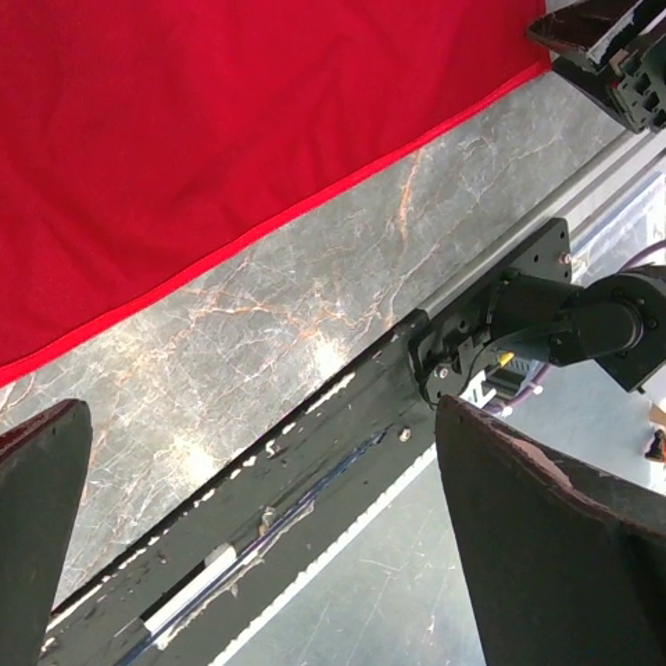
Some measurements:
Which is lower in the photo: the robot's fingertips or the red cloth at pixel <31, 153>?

the robot's fingertips

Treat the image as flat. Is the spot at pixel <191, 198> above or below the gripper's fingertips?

above

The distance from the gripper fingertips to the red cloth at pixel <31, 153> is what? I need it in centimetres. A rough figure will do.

18

